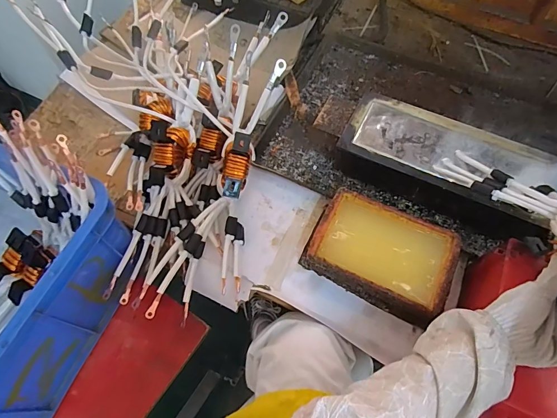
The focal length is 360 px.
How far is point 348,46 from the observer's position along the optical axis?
801mm

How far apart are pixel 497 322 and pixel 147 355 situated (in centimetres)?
51.9

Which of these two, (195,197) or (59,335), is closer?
(59,335)

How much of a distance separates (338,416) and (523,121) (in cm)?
67.3

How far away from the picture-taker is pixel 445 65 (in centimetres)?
75.4

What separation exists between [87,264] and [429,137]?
1.856 ft

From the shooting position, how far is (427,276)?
502 mm

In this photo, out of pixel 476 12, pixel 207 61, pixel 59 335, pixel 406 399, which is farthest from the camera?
pixel 476 12

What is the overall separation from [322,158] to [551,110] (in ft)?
1.561

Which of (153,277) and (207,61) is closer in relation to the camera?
(153,277)

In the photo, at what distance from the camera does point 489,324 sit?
14.73 inches

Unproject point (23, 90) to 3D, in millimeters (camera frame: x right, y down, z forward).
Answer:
(-1128, -526, 1662)

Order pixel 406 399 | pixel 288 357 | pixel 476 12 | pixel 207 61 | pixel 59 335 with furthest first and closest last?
pixel 476 12
pixel 207 61
pixel 59 335
pixel 288 357
pixel 406 399

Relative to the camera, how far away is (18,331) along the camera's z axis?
1.439ft

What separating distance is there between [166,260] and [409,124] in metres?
0.454

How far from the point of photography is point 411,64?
0.767 m

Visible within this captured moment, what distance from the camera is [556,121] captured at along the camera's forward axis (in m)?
0.674

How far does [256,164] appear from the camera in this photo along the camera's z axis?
0.650 m

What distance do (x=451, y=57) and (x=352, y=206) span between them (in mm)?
501

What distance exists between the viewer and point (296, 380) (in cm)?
44.7

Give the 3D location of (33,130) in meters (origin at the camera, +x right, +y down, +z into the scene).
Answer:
(-0.317, -0.102, 0.486)

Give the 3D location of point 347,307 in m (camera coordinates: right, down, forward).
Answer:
(0.105, 0.149, 0.540)
